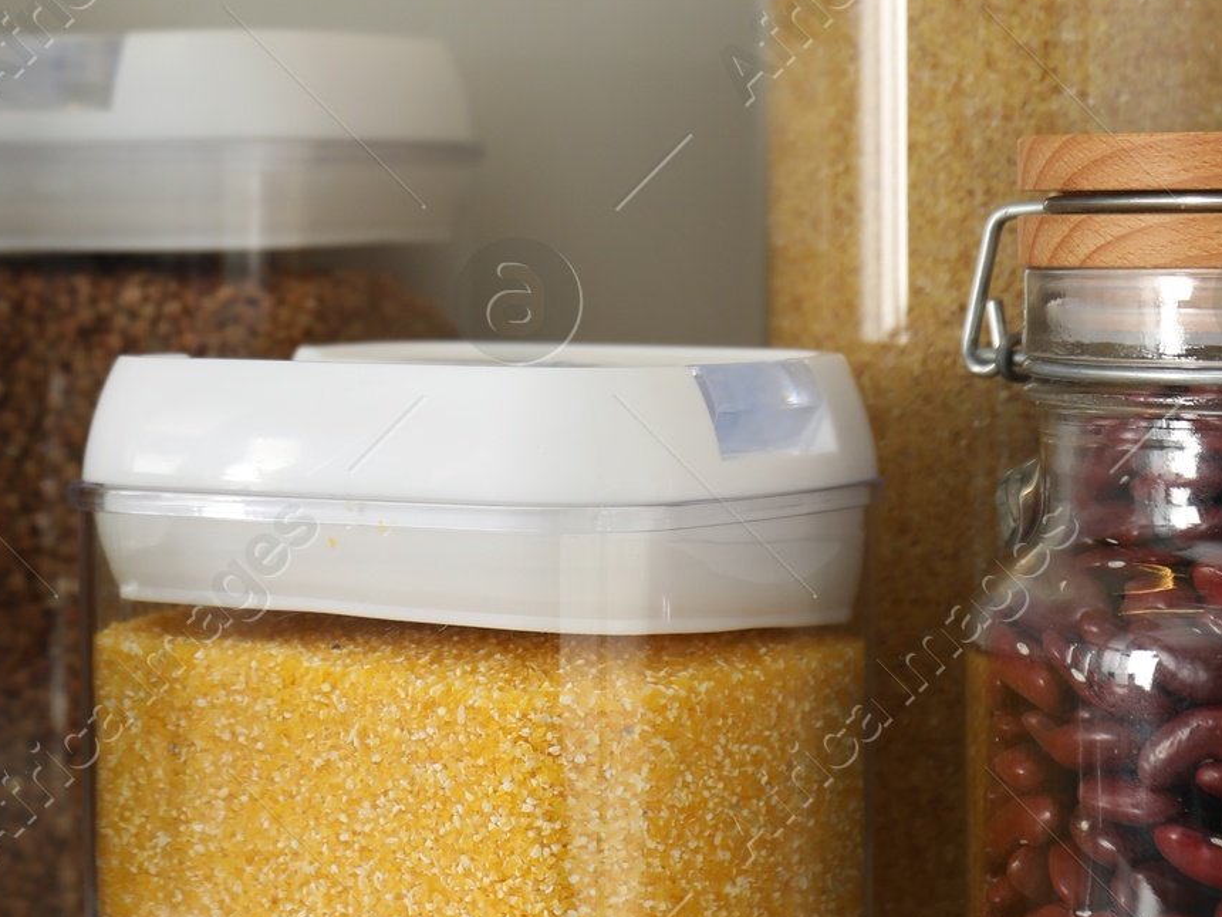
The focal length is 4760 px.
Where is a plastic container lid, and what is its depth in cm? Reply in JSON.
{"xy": [493, 489], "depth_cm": 66.2}
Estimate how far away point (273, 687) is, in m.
0.676
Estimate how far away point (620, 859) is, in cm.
65.8
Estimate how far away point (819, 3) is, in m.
0.738
